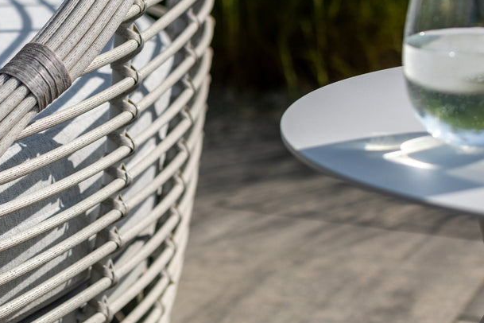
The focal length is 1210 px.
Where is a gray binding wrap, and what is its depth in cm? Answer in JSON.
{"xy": [39, 72], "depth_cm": 104.2}
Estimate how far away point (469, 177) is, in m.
0.942
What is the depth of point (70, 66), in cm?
106.1
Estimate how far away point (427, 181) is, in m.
0.934
